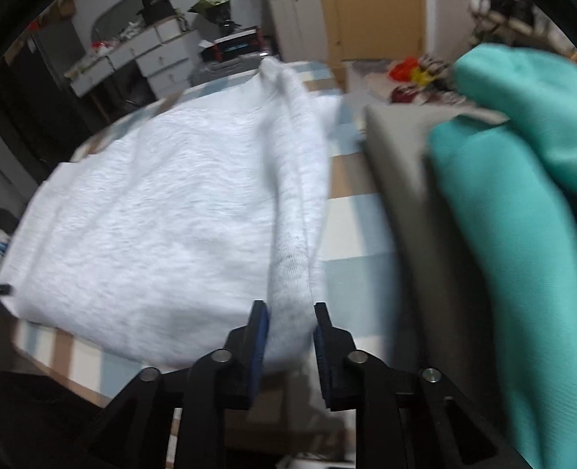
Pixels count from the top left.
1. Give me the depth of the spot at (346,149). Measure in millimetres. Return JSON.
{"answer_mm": 283}
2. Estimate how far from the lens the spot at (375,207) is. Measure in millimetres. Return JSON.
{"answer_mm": 227}
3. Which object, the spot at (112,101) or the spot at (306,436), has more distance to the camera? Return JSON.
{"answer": "spot at (112,101)"}
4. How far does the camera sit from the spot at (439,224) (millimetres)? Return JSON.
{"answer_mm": 142}
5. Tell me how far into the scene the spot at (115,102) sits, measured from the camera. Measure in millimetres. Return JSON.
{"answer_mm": 1353}
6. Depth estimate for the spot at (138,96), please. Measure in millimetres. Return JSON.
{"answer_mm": 1347}
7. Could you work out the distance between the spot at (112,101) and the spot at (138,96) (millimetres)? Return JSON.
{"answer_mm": 283}
